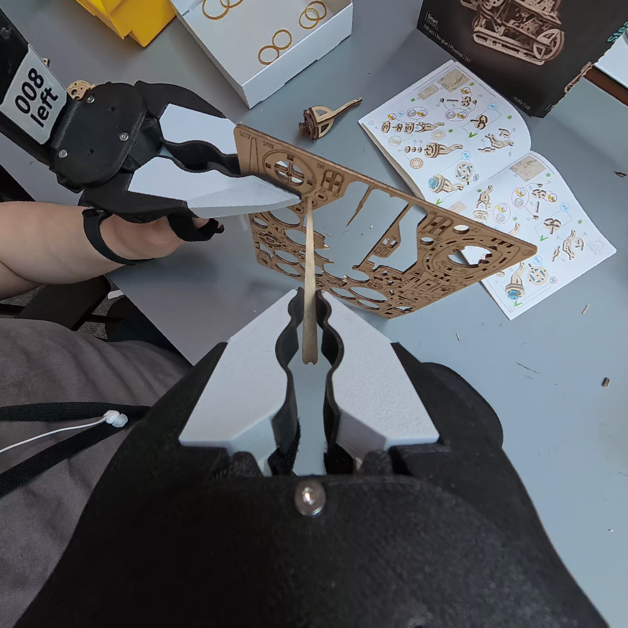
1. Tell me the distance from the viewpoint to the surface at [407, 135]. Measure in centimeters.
32.0 centimeters
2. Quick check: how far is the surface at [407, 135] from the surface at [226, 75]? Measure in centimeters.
24.6 centimeters
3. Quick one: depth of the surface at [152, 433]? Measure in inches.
2.6 inches
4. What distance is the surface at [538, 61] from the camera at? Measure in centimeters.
27.6 centimeters
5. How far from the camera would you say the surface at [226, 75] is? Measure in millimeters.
343 millimeters
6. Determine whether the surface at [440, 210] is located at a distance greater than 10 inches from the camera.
no
